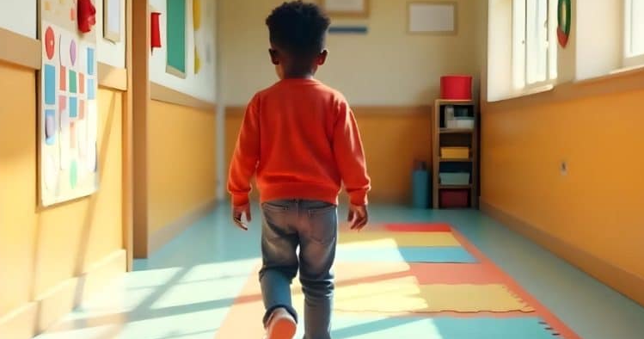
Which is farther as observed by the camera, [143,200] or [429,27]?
[429,27]

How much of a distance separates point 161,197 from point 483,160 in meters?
2.92

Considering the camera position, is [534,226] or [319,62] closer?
[319,62]

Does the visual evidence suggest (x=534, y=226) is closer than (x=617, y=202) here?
No

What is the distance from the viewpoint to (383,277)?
3.20m

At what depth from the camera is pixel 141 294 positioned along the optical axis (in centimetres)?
283

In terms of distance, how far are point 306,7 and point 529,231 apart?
9.62 feet

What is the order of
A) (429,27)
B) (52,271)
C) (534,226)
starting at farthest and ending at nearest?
(429,27) > (534,226) > (52,271)

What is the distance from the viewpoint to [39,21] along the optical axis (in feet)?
7.33

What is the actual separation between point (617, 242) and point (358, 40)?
3906 mm

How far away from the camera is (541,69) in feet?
15.9

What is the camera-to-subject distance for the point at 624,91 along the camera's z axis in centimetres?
281

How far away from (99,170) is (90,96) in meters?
0.33

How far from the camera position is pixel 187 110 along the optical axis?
4.80m

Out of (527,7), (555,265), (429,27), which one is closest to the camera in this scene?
(555,265)

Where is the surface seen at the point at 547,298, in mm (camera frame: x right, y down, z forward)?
(893, 512, 2761)

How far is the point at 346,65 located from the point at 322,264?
4764 millimetres

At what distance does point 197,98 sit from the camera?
5160 mm

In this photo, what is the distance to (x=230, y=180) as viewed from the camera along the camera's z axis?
188cm

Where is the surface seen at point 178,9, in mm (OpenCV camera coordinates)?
(-932, -1035, 4486)

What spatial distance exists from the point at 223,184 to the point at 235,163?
185 inches

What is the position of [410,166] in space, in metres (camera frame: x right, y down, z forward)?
(0.82, -0.03, 6.46)

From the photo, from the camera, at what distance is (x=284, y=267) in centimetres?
184
